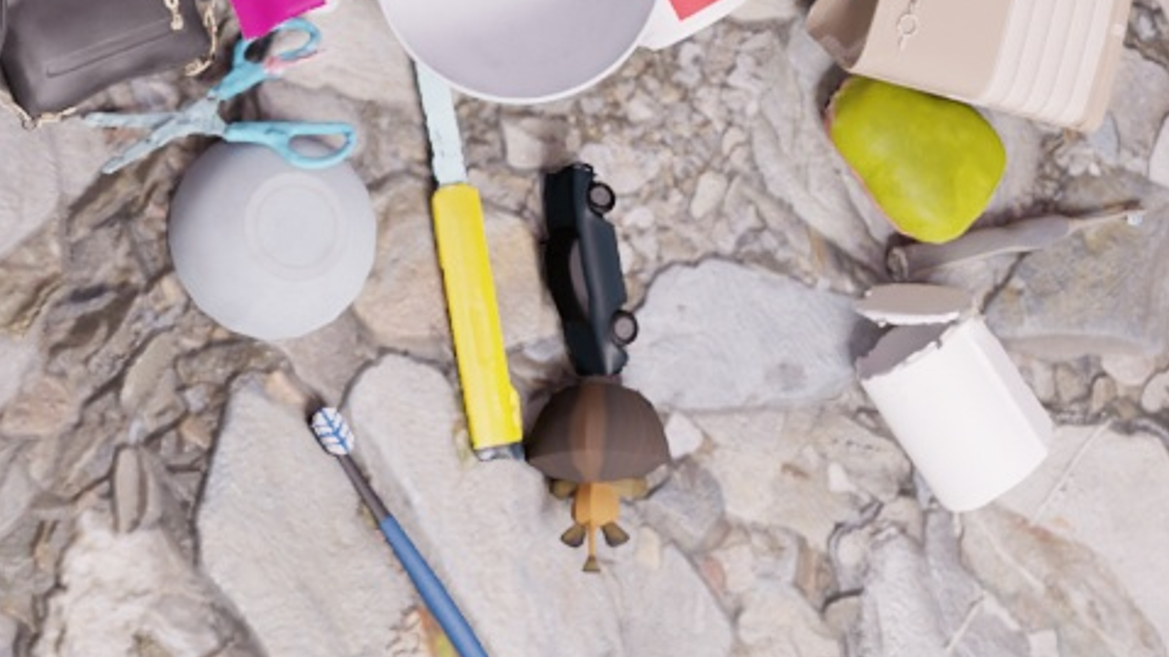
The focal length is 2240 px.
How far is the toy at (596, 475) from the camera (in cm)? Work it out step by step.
Edge pixels: (645, 397), (563, 542)
Real span across the line of sight ≈ 8.6 cm
Apparent span = √((645 − 563)² + (542 − 397)²) = 167 px
Distance = focal length × real span ÷ apparent span = 2240 × 8.6 ÷ 167 = 115.4 cm
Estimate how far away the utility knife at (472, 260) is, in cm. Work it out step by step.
Edge pixels: (425, 68), (502, 458)
Real span across the line of sight ≈ 20.5 cm
Apparent span = √((502 − 425)² + (458 − 68)²) = 398 px
Distance = focal length × real span ÷ apparent span = 2240 × 20.5 ÷ 398 = 115.4 cm
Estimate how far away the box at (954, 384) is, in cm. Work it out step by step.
Edge pixels: (880, 284), (1011, 490)
Real span across the line of sight ≈ 13.5 cm
Apparent span = √((1011 − 880)² + (490 − 284)²) = 244 px
Distance = focal length × real span ÷ apparent span = 2240 × 13.5 ÷ 244 = 123.9 cm
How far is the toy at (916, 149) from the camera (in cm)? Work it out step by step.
Edge pixels: (835, 150), (1006, 150)
Real span across the line of sight ≈ 9.6 cm
Apparent span = 1006 − 835 = 171 px
Distance = focal length × real span ÷ apparent span = 2240 × 9.6 ÷ 171 = 125.8 cm
